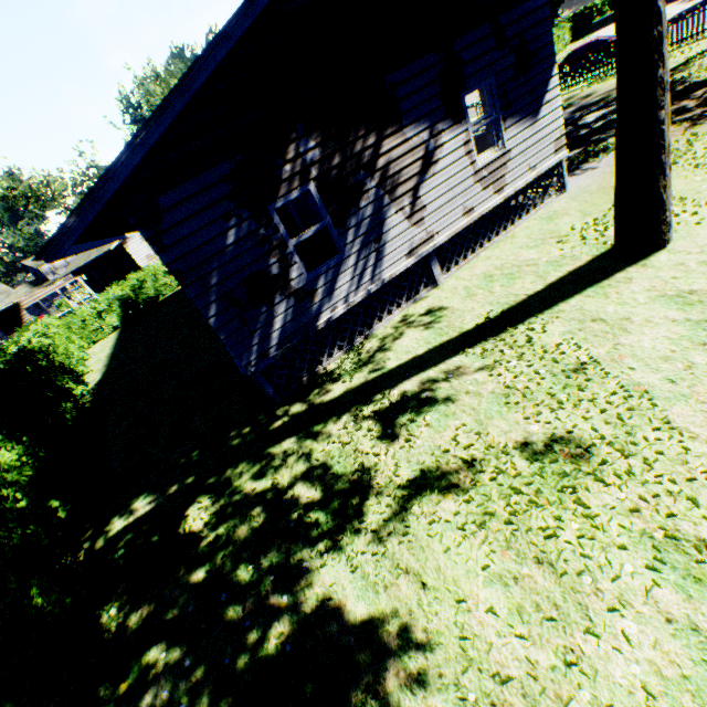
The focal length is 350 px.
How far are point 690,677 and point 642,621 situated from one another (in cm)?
37

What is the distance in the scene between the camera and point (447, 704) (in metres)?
3.01

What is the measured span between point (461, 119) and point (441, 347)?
522 cm

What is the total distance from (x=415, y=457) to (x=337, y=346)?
374cm

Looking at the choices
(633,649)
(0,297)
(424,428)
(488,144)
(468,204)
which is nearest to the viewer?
(633,649)

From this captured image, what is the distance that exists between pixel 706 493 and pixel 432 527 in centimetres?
267

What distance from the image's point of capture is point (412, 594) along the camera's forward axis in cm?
378

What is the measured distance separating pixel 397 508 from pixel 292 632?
5.93 feet

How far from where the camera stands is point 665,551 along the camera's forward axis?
10.4 feet

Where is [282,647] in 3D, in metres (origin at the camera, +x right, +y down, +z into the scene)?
(-0.79, 3.27, 3.92)

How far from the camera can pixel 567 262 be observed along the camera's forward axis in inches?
290

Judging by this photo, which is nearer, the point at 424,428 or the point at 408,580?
the point at 408,580

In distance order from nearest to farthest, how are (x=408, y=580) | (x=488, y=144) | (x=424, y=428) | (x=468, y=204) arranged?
(x=408, y=580), (x=424, y=428), (x=468, y=204), (x=488, y=144)

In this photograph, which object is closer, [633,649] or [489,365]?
[633,649]

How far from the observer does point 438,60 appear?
7.23m

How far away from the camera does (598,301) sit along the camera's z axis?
239 inches

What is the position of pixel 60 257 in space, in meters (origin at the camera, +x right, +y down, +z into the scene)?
(-4.15, -1.35, 5.00)

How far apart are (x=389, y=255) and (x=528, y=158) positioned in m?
4.74

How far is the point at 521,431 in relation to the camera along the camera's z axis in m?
4.74

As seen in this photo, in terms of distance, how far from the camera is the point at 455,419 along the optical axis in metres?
5.39

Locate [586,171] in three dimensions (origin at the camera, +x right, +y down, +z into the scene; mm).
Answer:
(7015, -5482, 10664)

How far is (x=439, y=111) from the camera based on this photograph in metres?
7.57

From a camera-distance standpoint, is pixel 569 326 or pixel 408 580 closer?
pixel 408 580
